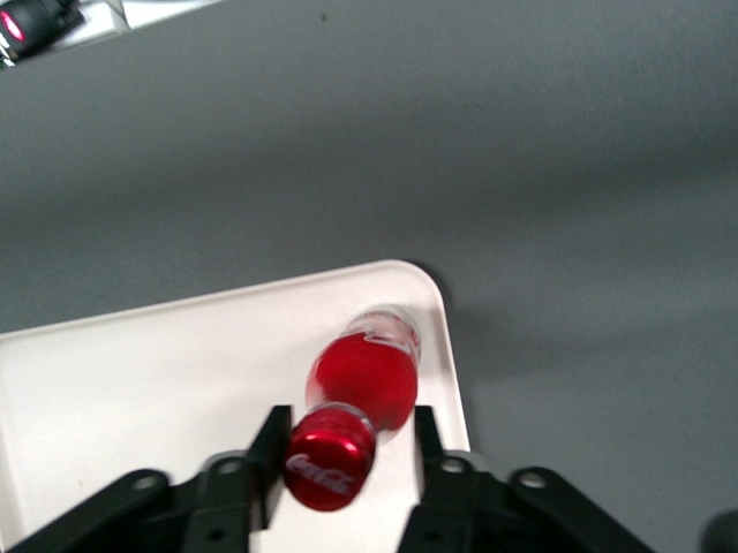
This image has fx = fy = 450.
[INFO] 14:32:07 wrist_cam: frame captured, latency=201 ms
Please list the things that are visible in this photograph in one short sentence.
The photograph shows a red Coca-Cola bottle, a white tray, black gripper fingers, a grey surface and a dark object with a red glow in the corner.
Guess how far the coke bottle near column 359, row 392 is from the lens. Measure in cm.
15.6
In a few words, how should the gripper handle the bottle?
Grip gently from both sides.
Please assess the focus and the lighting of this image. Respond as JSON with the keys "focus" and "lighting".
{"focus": "slightly soft", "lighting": "uneven, with soft shadows on the grey surface"}
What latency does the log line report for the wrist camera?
The log line reports a latency of 201 ms.
